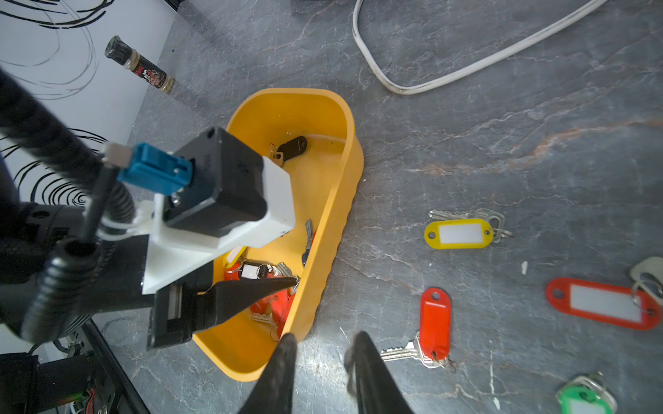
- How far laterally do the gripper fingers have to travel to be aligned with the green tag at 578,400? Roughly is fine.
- Something like 15cm to the right.
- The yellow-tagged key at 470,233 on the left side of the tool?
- nope
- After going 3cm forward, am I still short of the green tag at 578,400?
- nope
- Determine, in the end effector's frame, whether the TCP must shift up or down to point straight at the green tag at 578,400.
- Move down.
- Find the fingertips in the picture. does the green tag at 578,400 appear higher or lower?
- The green tag at 578,400 is lower in the picture.
